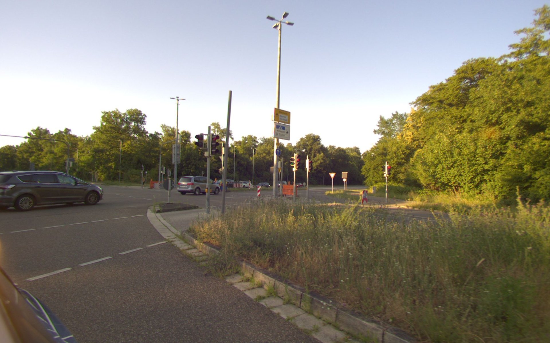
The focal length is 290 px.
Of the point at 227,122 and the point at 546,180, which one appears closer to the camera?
the point at 227,122

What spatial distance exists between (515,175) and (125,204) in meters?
25.0

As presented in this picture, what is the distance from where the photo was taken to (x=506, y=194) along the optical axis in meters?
20.8

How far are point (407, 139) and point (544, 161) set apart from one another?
2902 centimetres

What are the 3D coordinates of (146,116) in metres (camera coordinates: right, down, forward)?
(-34.48, -14.71, 79.42)

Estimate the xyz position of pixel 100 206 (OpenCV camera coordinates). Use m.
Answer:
(-8.10, 1.68, 13.63)

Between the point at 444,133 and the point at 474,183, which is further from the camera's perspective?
the point at 444,133

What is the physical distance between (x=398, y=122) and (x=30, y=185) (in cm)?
6066

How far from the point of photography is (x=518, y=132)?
20392 millimetres

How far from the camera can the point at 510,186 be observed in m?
20.9

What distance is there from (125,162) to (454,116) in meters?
65.5

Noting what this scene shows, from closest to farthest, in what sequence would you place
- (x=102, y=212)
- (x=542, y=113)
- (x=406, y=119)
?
(x=102, y=212) < (x=542, y=113) < (x=406, y=119)

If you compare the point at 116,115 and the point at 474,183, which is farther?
the point at 116,115

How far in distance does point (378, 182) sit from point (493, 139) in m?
22.9

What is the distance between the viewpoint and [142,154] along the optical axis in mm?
76398

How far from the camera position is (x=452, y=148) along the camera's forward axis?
2313 cm

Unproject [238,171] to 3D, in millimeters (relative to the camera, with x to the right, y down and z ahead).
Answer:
(-8990, 300, 79077)

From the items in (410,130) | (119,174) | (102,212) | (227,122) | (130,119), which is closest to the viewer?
(227,122)

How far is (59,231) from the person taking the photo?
7.40 m

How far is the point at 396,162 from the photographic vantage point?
44569 millimetres

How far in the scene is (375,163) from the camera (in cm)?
4462

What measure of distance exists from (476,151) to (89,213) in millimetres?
26734

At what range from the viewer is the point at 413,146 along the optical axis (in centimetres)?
4496
